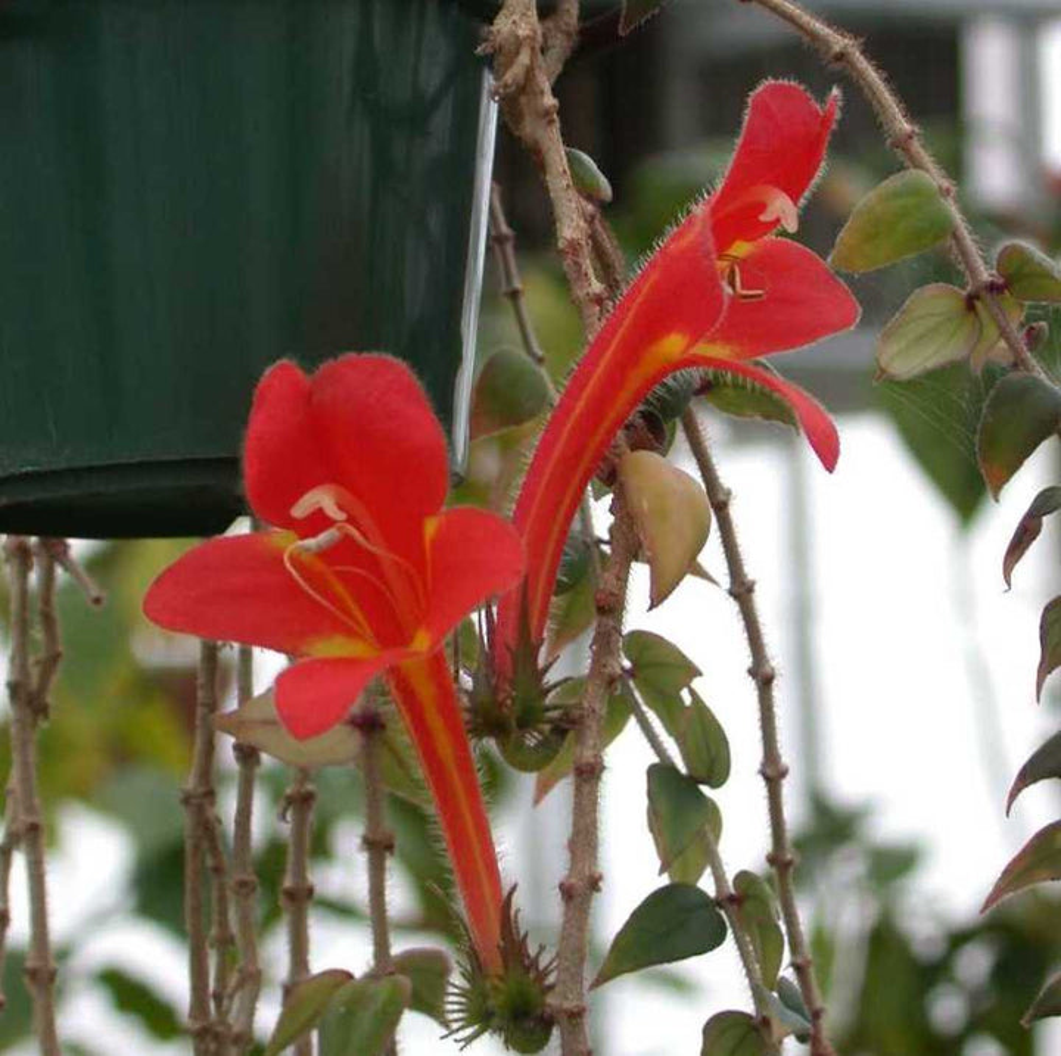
- Which one is physically bigger: the green foliage near column 665, row 931, or the hairy flower tube near column 357, row 581?
= hairy flower tube
- What's the grasp width for the green foliage near column 665, row 931? Measure in centimetres. Number only.
= 0.8
- Compute the depth of the small green leaf near column 665, row 517 in camera coordinates. Measure in centimetres. Number only.
= 39.0
- Who's closer to the camera, the hairy flower tube near column 357, row 581 or the green leaf near column 942, row 432?
= hairy flower tube
- Camera-to-green foliage near column 665, row 931 range? Measure in centimetres. Number only.
= 42.4
- What gripper opening do I need for the hairy flower tube near column 357, row 581? Measure in centimetres. Number only.
= 3.9
